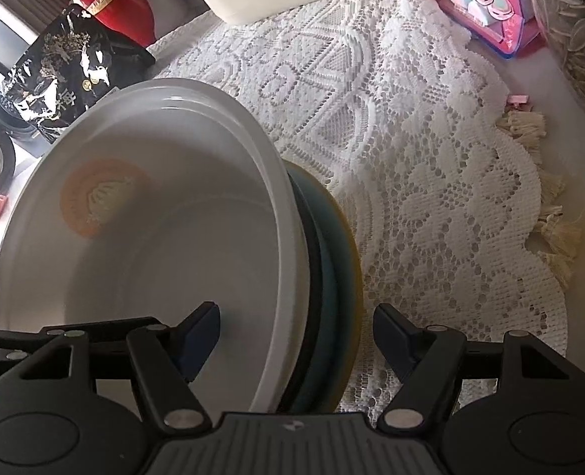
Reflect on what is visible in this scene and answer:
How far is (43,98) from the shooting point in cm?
44.1

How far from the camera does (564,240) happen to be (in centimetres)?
13.8

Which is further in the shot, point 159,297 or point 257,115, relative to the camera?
point 257,115

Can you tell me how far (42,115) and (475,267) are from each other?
1.997 feet

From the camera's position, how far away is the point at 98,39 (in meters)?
0.391

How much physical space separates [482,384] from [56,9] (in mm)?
1816

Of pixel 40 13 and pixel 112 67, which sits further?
pixel 40 13

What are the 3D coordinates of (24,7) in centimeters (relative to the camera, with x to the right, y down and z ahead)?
(-111.9, -93.4, 101.6)

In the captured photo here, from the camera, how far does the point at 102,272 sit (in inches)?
5.98

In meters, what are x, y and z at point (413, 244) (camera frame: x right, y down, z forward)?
(0.061, 0.004, 0.181)

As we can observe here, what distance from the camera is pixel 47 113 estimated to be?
0.464 meters

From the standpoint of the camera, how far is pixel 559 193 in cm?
14.9

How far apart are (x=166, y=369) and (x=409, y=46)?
25.3cm

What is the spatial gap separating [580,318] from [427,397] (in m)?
0.121

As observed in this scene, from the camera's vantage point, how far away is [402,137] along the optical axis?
0.210 meters

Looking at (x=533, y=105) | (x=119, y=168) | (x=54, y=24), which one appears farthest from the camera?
(x=54, y=24)

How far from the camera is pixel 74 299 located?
14.3 cm

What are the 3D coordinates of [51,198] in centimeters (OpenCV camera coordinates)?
(-10.2, -1.5, 13.3)

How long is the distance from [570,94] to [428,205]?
0.117 metres

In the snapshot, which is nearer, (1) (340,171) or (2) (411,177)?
(2) (411,177)

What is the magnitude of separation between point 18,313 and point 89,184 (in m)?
0.064

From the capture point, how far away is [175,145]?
0.450 ft

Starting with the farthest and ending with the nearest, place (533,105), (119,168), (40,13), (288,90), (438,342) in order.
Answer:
(40,13), (288,90), (533,105), (119,168), (438,342)
